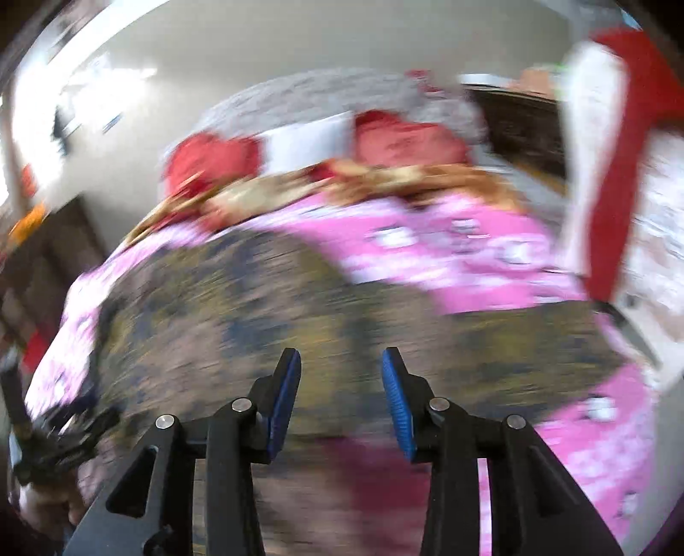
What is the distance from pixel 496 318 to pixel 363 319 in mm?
139

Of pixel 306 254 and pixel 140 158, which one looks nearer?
pixel 306 254

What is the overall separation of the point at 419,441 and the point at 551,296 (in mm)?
315

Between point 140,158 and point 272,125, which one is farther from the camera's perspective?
point 140,158

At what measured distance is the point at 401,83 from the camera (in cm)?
77.0

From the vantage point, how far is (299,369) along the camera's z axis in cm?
10.8

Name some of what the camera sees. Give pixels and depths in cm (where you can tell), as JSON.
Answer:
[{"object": "bedspread", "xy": [492, 265]}, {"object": "garment", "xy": [299, 308], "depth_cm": 26.7}]

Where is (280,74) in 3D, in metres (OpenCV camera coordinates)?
(-0.281, -0.967, 0.886)

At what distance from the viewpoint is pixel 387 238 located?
33.7 centimetres

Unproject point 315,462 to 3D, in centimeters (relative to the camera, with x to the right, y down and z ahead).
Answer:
(-2.0, 12.9, 16.3)

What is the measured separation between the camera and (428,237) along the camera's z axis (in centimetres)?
34.2

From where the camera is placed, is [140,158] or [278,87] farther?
[140,158]

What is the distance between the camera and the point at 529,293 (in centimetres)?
25.9

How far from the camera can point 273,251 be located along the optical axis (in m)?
0.312

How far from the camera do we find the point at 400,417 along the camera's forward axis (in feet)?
0.254

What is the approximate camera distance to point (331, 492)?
0.145m

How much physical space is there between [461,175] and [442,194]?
5.9 cm

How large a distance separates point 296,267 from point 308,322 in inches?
2.71
